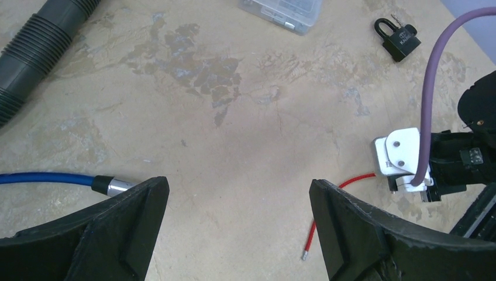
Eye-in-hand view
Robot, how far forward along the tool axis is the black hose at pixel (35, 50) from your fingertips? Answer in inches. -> About 8.0 inches along the axis.
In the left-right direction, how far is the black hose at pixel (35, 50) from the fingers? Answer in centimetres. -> About 25.4 centimetres to the left, I think.
